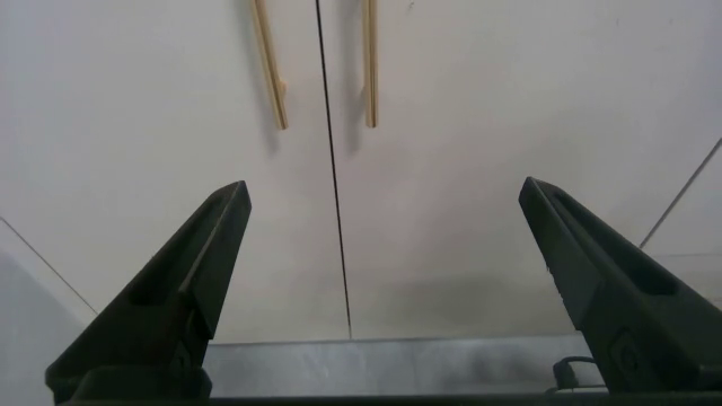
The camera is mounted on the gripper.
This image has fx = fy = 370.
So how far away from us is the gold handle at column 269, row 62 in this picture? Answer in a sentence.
In this image, the depth of the gold handle at column 269, row 62 is roughly 26.9 cm.
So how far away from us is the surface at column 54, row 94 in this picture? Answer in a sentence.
In this image, the depth of the surface at column 54, row 94 is roughly 28.7 cm.
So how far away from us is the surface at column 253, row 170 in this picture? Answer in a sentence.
In this image, the depth of the surface at column 253, row 170 is roughly 34.6 cm.
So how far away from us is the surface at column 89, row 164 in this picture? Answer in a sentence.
In this image, the depth of the surface at column 89, row 164 is roughly 33.6 cm.
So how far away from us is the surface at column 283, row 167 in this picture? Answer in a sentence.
In this image, the depth of the surface at column 283, row 167 is roughly 34.4 cm.
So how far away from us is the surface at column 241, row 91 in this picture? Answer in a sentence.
In this image, the depth of the surface at column 241, row 91 is roughly 29.0 cm.
